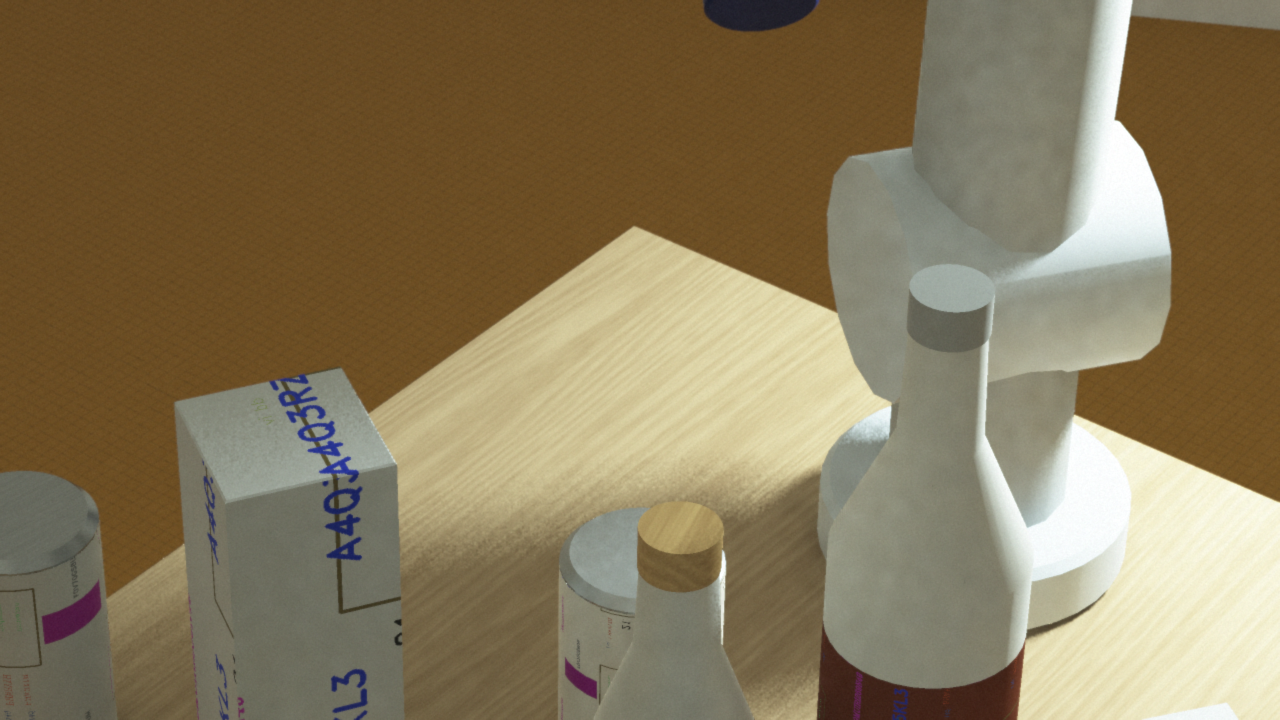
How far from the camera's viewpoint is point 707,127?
3275 mm

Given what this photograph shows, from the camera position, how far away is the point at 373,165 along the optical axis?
3.210 m

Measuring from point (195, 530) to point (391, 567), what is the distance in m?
0.079

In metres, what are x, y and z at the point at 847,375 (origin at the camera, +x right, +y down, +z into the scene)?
(0.101, 0.008, 1.698)

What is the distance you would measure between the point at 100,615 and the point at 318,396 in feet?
0.503

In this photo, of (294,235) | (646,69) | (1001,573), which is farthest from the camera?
(646,69)

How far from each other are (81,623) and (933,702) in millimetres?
354

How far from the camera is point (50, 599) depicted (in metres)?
1.388

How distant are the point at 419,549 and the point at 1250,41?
2.008m

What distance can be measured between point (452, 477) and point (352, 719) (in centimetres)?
27.3

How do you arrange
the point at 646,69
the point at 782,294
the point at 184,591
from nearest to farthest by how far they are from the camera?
the point at 184,591 → the point at 782,294 → the point at 646,69

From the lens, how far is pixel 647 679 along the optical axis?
1.246m

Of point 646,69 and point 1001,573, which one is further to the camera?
point 646,69

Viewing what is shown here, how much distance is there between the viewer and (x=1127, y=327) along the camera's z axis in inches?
58.31

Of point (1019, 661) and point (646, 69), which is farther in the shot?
point (646, 69)

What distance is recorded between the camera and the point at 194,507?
1341 millimetres

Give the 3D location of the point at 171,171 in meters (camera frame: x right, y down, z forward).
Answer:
(-0.427, -0.172, 3.196)

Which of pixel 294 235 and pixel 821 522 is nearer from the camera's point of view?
pixel 821 522

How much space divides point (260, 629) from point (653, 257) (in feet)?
1.650

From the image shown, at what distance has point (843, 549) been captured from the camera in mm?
1276

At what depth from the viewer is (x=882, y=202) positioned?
145.9cm

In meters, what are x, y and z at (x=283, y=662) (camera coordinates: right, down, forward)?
(-0.136, 0.116, 1.338)

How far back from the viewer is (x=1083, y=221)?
145.8cm
